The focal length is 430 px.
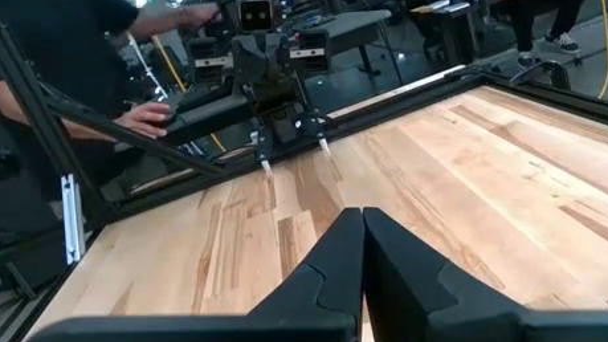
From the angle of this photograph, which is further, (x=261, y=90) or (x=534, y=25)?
(x=534, y=25)

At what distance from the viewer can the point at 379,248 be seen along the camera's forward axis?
8.3 cm

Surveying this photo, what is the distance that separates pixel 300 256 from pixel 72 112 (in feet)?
1.55

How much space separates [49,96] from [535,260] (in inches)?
27.95

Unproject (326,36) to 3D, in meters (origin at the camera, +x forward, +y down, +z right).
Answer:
(0.602, -0.191, 0.033)

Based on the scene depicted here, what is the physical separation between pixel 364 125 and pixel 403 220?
0.34 m

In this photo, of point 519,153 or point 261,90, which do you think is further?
point 261,90

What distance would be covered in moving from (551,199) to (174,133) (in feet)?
2.98

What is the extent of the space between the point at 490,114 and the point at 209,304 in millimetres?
474

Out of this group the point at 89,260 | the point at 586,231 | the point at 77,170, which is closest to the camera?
the point at 586,231

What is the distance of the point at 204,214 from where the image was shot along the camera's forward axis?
2.196 feet

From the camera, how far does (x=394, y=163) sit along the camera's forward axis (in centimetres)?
59.5

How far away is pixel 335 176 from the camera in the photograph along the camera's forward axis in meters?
0.62

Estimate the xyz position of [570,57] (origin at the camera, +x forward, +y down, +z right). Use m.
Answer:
(3.170, -0.874, 2.057)

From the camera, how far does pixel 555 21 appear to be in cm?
265.5

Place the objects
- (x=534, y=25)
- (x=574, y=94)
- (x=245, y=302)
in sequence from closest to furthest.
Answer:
1. (x=245, y=302)
2. (x=574, y=94)
3. (x=534, y=25)

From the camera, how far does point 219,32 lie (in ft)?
1.92

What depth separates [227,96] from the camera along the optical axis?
117.0cm

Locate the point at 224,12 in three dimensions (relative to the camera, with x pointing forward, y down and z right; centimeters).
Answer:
(62.2, -23.1, -11.5)

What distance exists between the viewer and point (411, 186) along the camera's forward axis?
1.704ft

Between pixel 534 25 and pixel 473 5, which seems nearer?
pixel 473 5

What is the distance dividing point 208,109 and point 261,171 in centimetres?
45.8

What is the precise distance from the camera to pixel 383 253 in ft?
0.26
